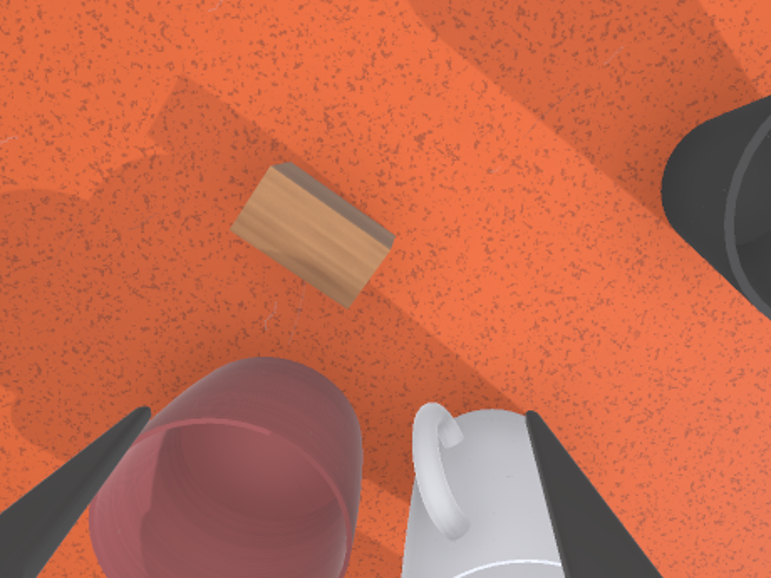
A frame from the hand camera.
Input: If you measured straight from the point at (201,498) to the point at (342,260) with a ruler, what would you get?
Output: ~15.6 centimetres.
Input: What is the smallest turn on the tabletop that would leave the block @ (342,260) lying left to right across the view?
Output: ~35 deg.
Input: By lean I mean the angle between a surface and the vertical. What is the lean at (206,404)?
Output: ~1 deg.
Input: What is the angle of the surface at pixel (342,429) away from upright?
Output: ~4 deg.
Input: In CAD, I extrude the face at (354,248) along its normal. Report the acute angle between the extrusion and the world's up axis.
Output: ~0 deg.
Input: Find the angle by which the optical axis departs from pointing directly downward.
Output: ~16 deg.
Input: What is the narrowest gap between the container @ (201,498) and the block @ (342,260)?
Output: ~4.4 centimetres.
